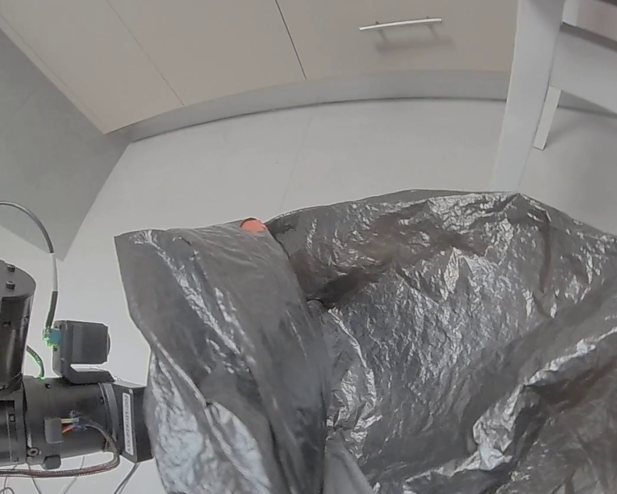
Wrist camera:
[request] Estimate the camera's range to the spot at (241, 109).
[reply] 866 mm
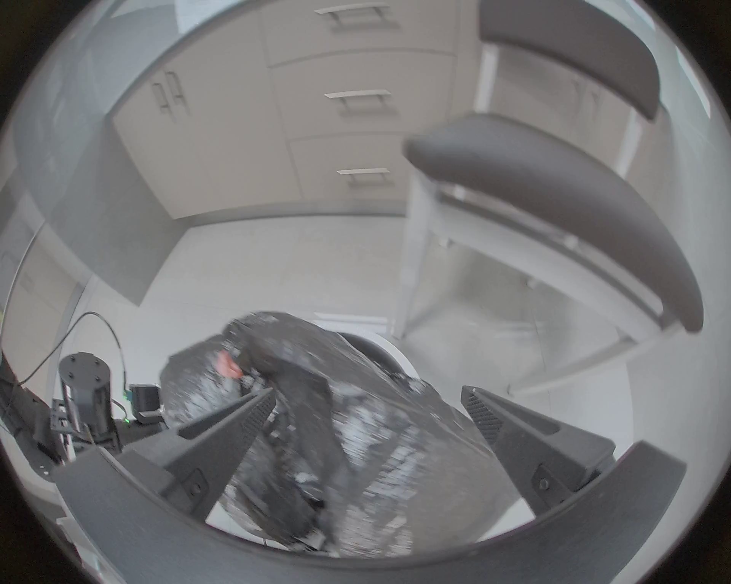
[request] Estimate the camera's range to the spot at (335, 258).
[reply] 649 mm
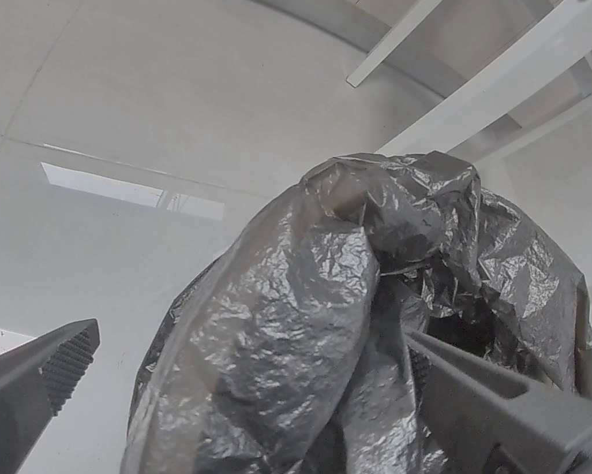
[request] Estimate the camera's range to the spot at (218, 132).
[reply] 372 mm
